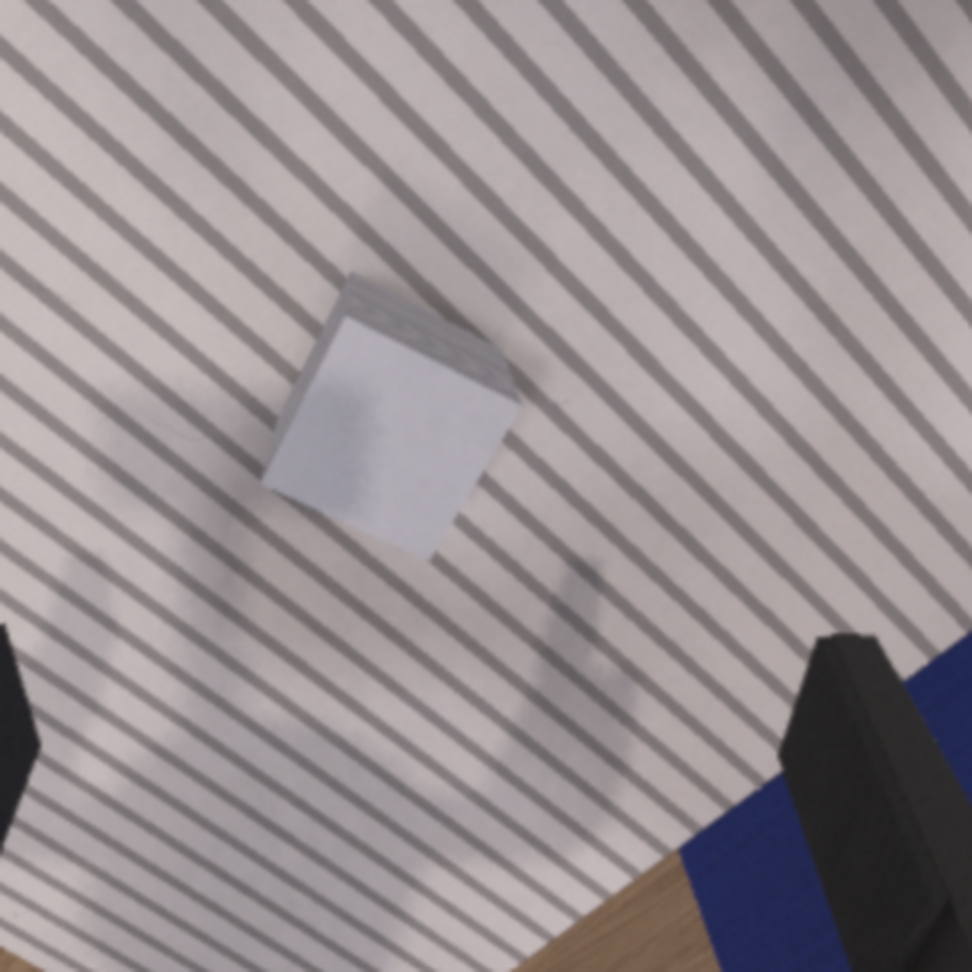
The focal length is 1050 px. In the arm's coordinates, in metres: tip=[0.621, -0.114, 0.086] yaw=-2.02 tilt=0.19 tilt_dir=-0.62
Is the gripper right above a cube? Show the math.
Cube: pixel (391, 420)
Where the gripper would land: (403, 489)
Gap right in the image ≈ -0.002 m
Gap up in the image ≈ 0.013 m
Image right, in the arm's axes = (cos(yaw), sin(yaw)) = (cos(-2.02), sin(-2.02)) = (-0.434, -0.901)
Image up, in the arm's axes = (-sin(yaw), cos(yaw)) = (0.901, -0.434)
Move = gap right × image right + gap up × image up = -0.002 × (-0.434, -0.901) + 0.013 × (0.901, -0.434) = (0.013, -0.004) m
Target = tip + move = (0.621, -0.114) + (0.013, -0.004) = (0.634, -0.118) m
Length of the move = √(0.013² + (-0.004)²) = 0.014 m
Lined up (within 0.02 m)? 0.014 < 0.02, so yes
